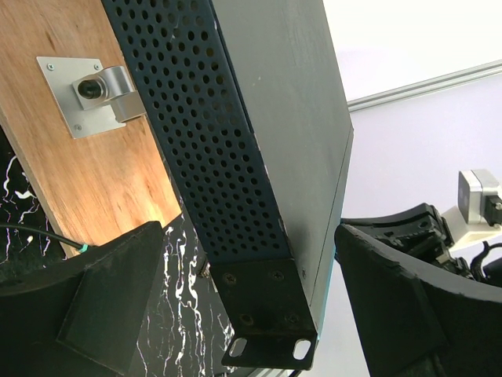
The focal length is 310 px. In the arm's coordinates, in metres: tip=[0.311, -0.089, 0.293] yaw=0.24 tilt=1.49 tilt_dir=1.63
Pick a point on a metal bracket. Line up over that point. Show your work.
Metal bracket: pixel (98, 89)
Going straight down, the gripper lands: left of the image
Gap right in the image: about 0.034 m
Gap up in the image: about 0.233 m
Image right, in the arm's axes = (cos(yaw), sin(yaw)) = (cos(0.24), sin(0.24)) = (0.971, 0.238)
Image up, in the arm's axes = (-sin(yaw), cos(yaw)) = (-0.238, 0.971)
Move = gap right * image right + gap up * image up = 0.034 * (0.971, 0.238) + 0.233 * (-0.238, 0.971) = (-0.022, 0.234) m
Goal = tip + move = (0.311, -0.089) + (-0.022, 0.234) = (0.289, 0.145) m
Length of the move = sqrt((-0.022)^2 + 0.234^2) = 0.235 m
Lined up already (within 0.02 m)? 0.235 >= 0.02, so no
